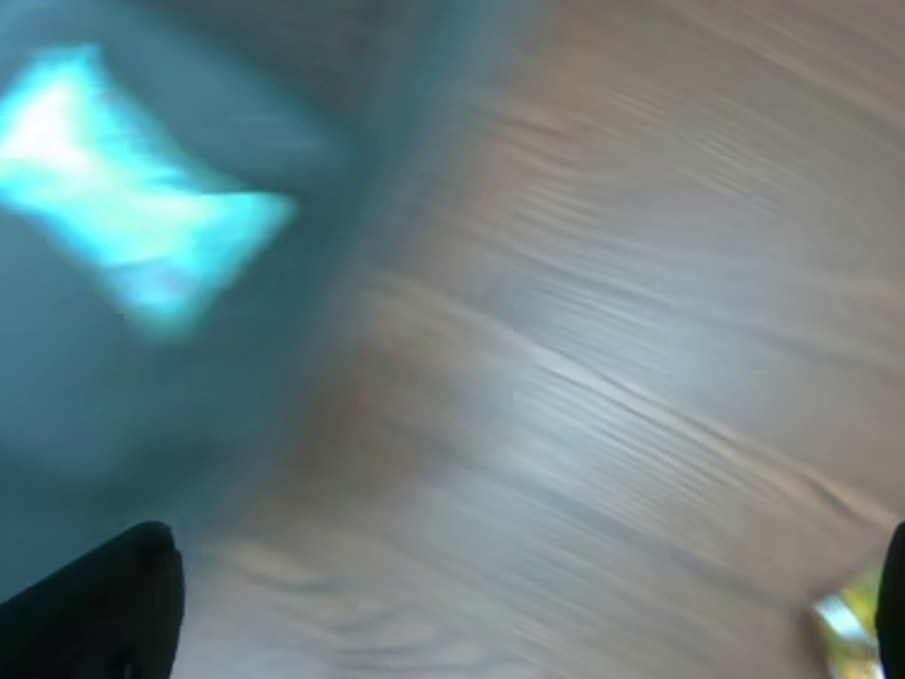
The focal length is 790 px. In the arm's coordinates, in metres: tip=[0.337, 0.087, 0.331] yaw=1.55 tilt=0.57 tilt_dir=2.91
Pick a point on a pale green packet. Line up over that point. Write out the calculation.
Pale green packet: at (71, 159)
Spot straight below the gripper: (433, 409)
Offset right in the picture ≈ -0.182 m
Offset up in the picture ≈ 0.124 m
Picture right, in the arm's axes = (cos(yaw), sin(yaw)) = (cos(1.55), sin(1.55)) = (0.021, 1.000)
Picture up, in the arm's axes = (-sin(yaw), cos(yaw)) = (-1.000, 0.021)
Move = offset right × picture right + offset up × picture up = -0.182 × (0.021, 1.000) + 0.124 × (-1.000, 0.021) = (-0.128, -0.179) m
New position = tip + move = (0.337, 0.087) + (-0.128, -0.179) = (0.209, -0.092) m
Length of the move = √((-0.128)² + (-0.179)²) = 0.220 m
Already lined up (within 0.02 m)? 0.220 ≥ 0.02, so no
